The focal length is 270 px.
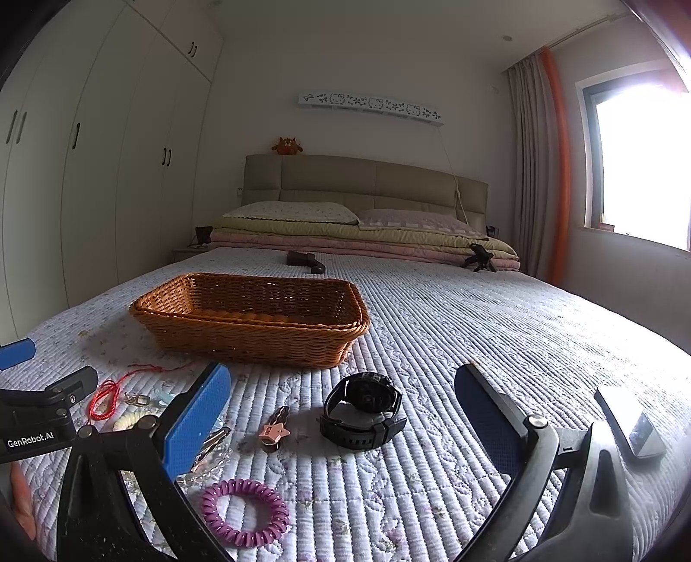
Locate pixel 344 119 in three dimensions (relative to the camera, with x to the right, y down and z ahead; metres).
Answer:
(0.000, -1.308, 1.768)

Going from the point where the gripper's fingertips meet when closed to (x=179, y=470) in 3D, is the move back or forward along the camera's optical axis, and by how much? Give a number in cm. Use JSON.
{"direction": "back", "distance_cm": 7.5}

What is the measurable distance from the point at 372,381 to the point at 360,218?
1.217 m

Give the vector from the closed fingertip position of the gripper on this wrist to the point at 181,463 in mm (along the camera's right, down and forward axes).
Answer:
(-51, 17, -73)

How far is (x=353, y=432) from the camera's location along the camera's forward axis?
0.174 meters

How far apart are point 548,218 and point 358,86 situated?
6.000 feet

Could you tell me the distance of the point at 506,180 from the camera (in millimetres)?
1926

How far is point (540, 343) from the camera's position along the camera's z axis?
1.248ft

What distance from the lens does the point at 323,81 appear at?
166.7 cm

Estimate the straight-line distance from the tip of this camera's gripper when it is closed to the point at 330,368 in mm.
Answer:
178

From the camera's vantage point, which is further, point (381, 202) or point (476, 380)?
point (381, 202)

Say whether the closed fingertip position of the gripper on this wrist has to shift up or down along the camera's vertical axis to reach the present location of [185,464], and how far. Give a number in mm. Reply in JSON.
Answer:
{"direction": "down", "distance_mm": 19}

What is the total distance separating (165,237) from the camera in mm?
1551

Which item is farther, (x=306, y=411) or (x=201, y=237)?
(x=201, y=237)

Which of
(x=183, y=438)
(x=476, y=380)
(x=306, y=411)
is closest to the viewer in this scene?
(x=183, y=438)

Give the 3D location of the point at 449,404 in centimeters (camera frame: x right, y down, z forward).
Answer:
(10.6, 11.8, 23.7)

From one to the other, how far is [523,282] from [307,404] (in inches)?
46.09

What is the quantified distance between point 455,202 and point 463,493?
2.033m

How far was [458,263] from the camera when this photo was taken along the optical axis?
132.6 cm

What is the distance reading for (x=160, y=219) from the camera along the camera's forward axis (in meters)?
1.457

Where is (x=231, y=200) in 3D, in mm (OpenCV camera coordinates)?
(-894, -689, 1888)

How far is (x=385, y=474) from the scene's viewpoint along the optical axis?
0.507 feet

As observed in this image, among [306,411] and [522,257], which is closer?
[306,411]

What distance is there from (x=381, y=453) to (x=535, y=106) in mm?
2668

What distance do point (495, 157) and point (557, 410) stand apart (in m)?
2.376

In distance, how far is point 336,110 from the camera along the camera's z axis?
174.3 centimetres

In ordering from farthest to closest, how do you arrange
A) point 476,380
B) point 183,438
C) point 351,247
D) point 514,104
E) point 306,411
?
point 514,104
point 351,247
point 306,411
point 476,380
point 183,438
